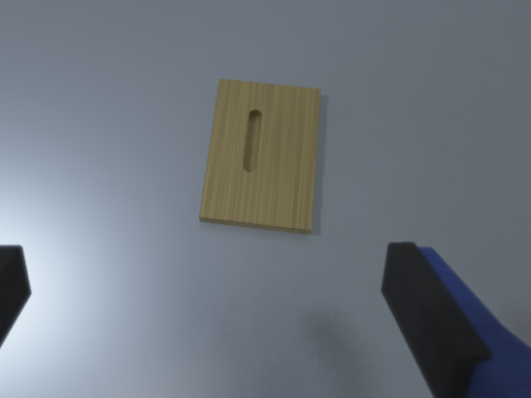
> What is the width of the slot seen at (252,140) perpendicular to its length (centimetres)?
approximately 0.7 cm
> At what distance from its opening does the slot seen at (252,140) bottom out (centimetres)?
approximately 0.6 cm
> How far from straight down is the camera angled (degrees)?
approximately 15°
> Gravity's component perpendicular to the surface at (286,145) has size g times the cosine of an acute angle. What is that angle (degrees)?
approximately 0°
